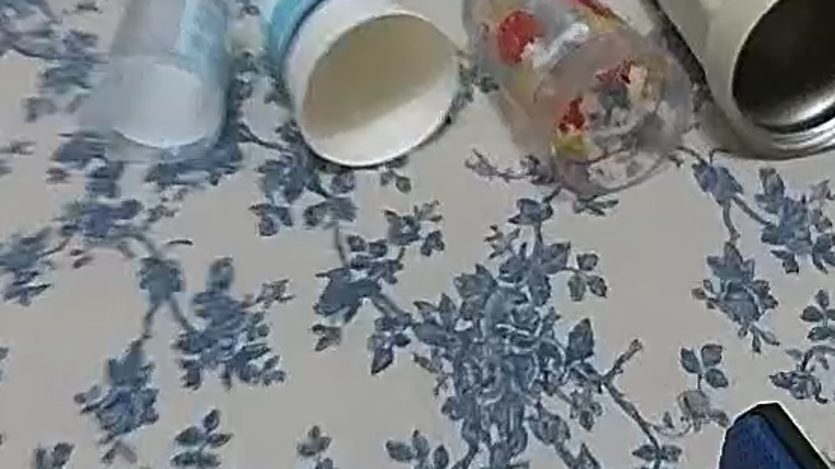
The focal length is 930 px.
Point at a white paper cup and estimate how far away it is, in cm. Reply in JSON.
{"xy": [371, 76], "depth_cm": 38.1}
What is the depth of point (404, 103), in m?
0.393
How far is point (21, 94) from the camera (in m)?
0.462
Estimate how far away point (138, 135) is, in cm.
41.6
